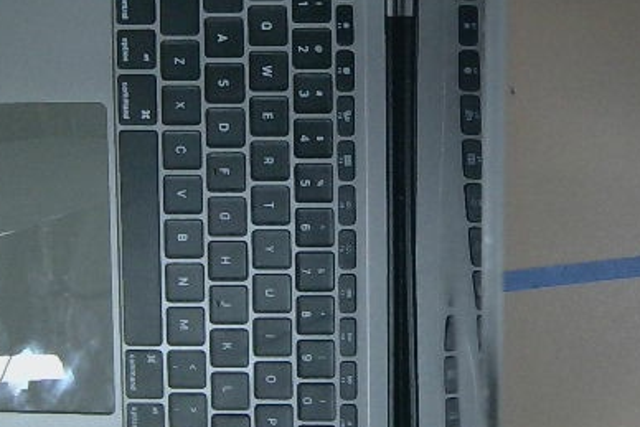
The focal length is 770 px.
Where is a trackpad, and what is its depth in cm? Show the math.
Pixel: (12, 173)
Edge pixels: (11, 105), (19, 411)
Size in the image = sqrt((19 - 11)^2 + (411 - 105)^2) = 306 px
Actual size ≈ 13.7 cm
Distance = focal length * actual size / size in the image = 770 * 13.7 / 306 = 34.5 cm
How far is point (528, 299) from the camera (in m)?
0.357
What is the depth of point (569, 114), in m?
0.354
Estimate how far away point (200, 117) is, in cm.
33.3
